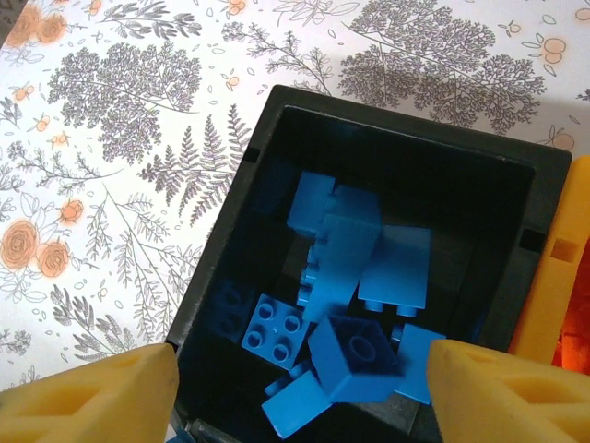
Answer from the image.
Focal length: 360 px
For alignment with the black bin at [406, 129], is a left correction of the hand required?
No.
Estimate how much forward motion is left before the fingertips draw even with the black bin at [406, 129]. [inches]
The black bin at [406, 129] lies ahead of the gripper tips, along the gripper axis, by 2.9 inches.
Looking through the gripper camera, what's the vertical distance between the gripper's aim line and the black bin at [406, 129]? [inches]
The vertical component of the black bin at [406, 129]'s offset from the gripper axis, in the wrist image, is 1.8 inches up.
